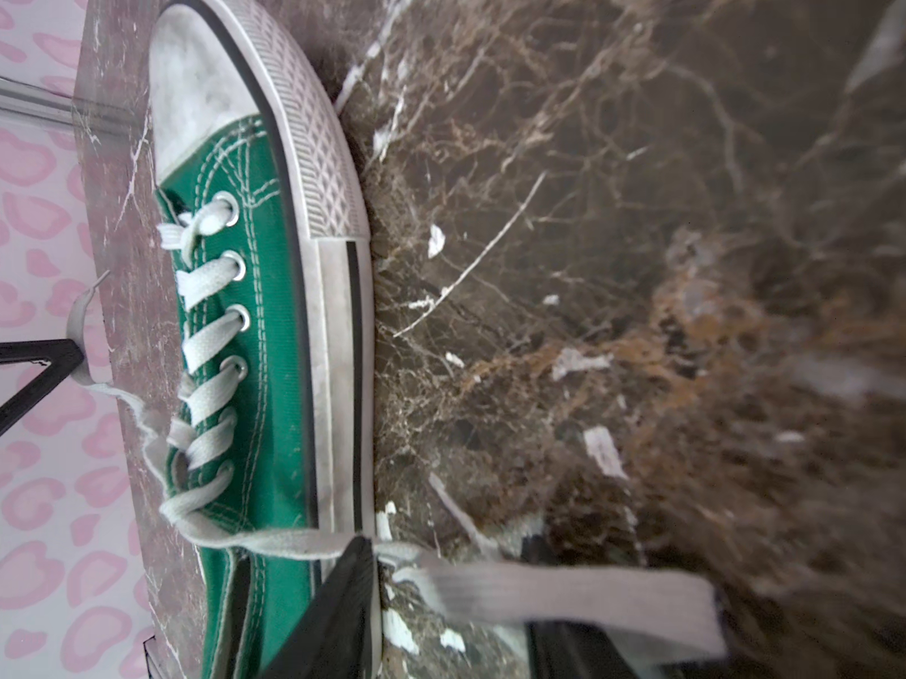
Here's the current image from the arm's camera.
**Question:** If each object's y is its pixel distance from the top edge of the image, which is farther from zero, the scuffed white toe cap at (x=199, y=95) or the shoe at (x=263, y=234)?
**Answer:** the shoe

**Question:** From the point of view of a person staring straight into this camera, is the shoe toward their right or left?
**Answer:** right

